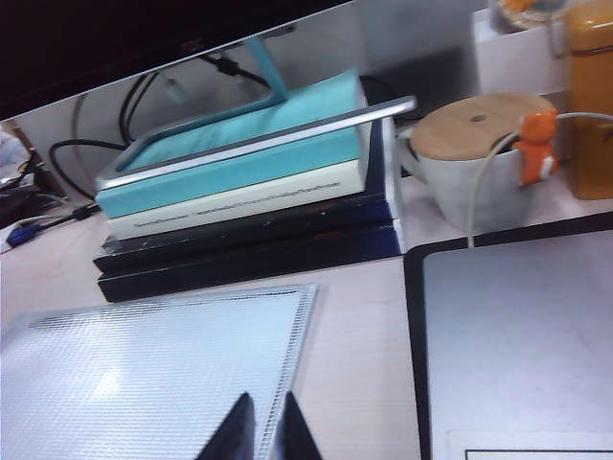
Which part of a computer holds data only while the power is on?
RAM

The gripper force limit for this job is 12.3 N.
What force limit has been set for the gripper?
12.3 N

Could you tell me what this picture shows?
It shows a desk with a stand on a stack of books under a dark screen, a cup with a wooden lid, an orange figure on a cable, and flat pale and silver items in front.

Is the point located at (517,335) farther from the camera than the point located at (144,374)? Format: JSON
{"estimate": false}

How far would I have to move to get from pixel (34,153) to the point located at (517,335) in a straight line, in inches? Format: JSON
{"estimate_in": 30.6}

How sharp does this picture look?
It is a bit soft and grainy, with a bright glare on the flat item at the left.

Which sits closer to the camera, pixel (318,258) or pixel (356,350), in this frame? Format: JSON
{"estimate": "pixel (356,350)"}

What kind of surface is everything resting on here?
The things are on a pale, slightly pinkish desk or tabletop.

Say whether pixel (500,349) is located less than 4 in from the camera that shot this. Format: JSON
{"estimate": false}

